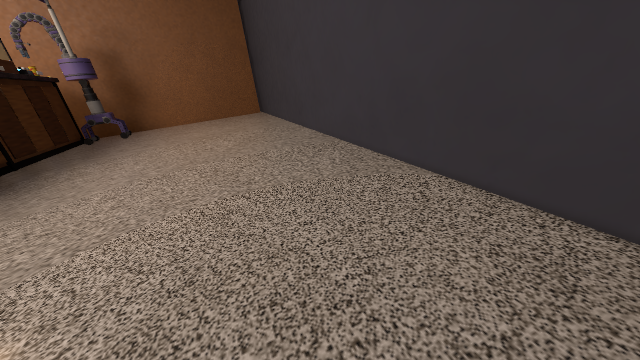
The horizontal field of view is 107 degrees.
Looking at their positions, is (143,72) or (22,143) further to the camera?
(143,72)

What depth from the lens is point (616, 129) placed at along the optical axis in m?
0.59

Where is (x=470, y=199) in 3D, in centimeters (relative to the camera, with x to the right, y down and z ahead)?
(56.7, 7.3, 89.4)

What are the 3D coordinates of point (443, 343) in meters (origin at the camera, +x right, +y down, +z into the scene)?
(0.231, 0.305, 0.443)

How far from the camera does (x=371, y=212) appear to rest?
891 millimetres

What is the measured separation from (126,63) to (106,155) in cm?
235.5

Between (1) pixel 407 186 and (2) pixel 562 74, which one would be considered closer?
(2) pixel 562 74

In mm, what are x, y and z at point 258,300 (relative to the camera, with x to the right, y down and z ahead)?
(-151, 295, 581)

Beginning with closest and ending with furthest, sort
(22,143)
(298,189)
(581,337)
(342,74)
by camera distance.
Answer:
(581,337) → (298,189) → (342,74) → (22,143)

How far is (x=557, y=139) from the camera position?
698 millimetres

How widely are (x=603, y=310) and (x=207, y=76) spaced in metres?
5.28

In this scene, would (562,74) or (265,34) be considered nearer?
(562,74)

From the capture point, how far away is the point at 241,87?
4734 mm

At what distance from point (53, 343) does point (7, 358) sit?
0.268ft

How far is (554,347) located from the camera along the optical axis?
0.42 meters

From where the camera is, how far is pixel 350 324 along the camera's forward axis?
49.8 centimetres

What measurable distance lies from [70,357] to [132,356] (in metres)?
0.14

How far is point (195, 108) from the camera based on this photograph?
14.881 feet

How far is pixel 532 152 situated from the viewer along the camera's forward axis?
76.3 cm

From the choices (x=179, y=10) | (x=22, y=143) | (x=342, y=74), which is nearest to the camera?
(x=342, y=74)

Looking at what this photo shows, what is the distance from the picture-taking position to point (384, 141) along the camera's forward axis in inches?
57.30

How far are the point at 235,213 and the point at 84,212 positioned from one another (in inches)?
33.87

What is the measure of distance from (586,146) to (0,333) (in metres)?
1.58
